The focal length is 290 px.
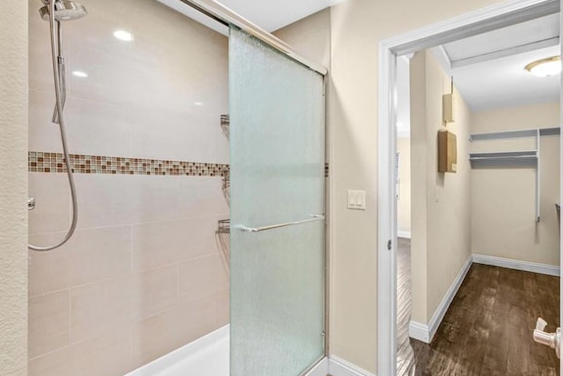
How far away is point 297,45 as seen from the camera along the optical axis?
2115mm

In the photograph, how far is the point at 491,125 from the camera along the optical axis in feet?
14.9

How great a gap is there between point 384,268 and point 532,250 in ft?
13.0

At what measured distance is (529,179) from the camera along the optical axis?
14.1ft

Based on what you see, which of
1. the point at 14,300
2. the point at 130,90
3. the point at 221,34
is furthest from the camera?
the point at 221,34

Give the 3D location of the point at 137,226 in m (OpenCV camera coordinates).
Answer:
(-0.89, 0.24, 1.81)

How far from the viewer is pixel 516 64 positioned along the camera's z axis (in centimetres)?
295

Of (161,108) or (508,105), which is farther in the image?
(508,105)

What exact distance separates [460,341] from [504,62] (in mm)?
2631

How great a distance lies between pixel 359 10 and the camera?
1812 mm

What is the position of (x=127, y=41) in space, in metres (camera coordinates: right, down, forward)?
(-0.92, -0.87, 1.74)

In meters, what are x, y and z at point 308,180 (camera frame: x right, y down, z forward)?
(0.17, -0.05, 1.83)

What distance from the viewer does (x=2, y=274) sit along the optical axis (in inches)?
16.5

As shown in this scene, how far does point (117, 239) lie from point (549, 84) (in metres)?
4.74

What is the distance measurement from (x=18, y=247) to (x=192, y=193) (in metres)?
1.71

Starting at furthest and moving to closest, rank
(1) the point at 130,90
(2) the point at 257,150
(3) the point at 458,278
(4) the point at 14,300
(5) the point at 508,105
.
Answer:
1. (5) the point at 508,105
2. (3) the point at 458,278
3. (1) the point at 130,90
4. (2) the point at 257,150
5. (4) the point at 14,300

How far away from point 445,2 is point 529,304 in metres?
3.23

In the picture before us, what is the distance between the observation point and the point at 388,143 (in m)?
1.71

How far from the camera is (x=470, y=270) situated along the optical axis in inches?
170

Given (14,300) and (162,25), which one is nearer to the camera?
(14,300)

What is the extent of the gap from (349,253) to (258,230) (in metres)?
0.73

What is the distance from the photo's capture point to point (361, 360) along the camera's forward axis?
5.98ft

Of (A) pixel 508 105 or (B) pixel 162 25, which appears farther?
(A) pixel 508 105
